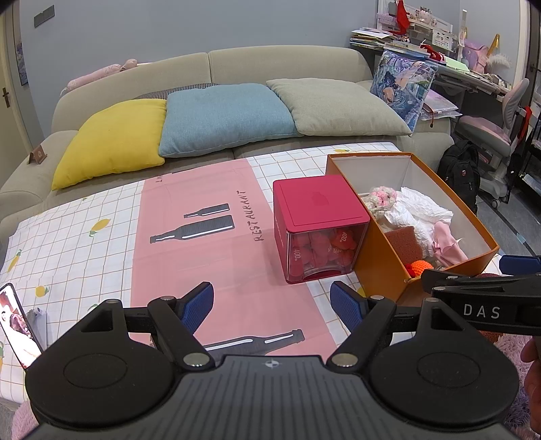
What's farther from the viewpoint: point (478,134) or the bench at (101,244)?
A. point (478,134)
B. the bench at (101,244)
A. point (478,134)
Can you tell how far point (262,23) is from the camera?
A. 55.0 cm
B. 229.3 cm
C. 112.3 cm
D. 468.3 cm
C. 112.3 cm
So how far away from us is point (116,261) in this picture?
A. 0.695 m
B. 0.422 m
B. 0.422 m
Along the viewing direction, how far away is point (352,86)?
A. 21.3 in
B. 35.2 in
B. 35.2 in
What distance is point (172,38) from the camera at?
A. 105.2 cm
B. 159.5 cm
A. 105.2 cm
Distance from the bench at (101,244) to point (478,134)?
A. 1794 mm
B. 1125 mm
A. 1794 mm
